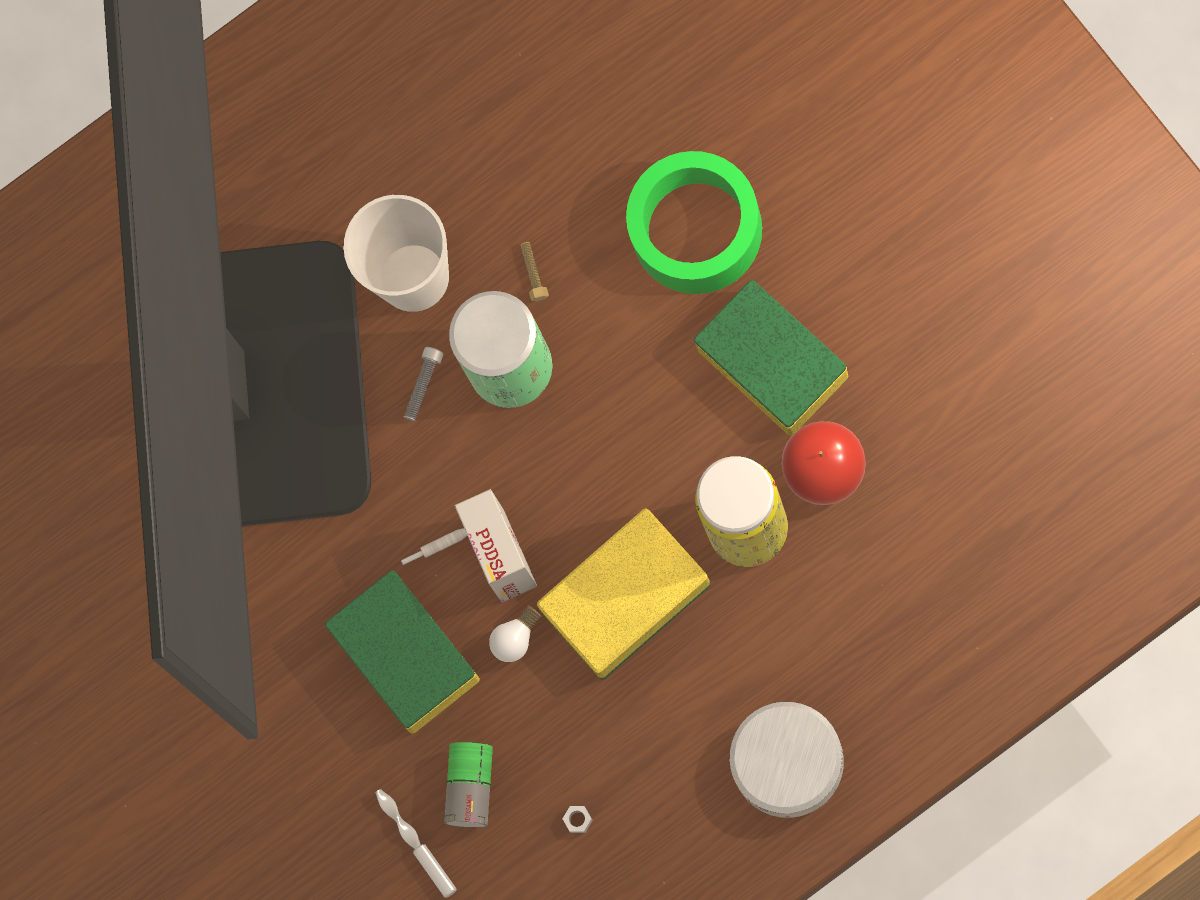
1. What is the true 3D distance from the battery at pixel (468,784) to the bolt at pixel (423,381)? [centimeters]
32
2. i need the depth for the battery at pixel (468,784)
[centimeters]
369
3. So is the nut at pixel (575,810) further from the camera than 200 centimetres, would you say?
Yes
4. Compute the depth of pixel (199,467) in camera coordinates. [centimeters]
347
